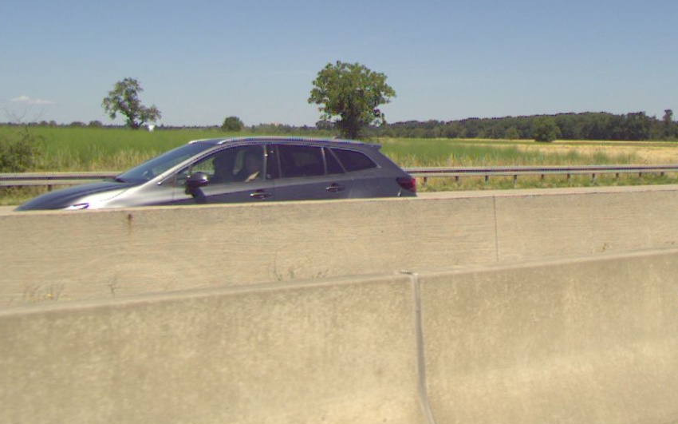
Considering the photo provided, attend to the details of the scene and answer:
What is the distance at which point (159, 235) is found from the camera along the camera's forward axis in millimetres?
5147

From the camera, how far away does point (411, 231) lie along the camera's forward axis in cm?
607

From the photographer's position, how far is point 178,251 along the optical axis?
515 centimetres

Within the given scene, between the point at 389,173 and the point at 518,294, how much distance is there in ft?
19.4

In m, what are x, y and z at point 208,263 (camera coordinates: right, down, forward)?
(-0.86, 0.32, 5.27)

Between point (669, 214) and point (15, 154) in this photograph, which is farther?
point (15, 154)

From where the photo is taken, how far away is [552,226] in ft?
22.3

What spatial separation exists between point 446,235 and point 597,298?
2337 mm

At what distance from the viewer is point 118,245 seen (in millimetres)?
4988

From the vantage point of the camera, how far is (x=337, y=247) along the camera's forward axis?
5787mm

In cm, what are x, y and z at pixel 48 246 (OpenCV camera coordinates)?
(-173, 19, 478)

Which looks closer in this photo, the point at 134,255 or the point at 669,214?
the point at 134,255

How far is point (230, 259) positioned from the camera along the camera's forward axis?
535 centimetres

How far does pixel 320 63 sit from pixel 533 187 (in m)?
66.2

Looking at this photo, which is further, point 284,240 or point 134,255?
point 284,240

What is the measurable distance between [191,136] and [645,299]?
110ft

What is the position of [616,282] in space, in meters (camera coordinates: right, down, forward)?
(1.42, 0.34, 4.05)

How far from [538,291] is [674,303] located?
1.00 metres

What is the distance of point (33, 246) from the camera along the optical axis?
4.75 m

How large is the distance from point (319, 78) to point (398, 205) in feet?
207

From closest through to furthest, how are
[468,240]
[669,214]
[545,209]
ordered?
[468,240] → [545,209] → [669,214]

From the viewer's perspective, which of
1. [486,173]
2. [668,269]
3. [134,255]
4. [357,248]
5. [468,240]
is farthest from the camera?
[486,173]

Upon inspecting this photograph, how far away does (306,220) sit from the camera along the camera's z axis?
5.59m
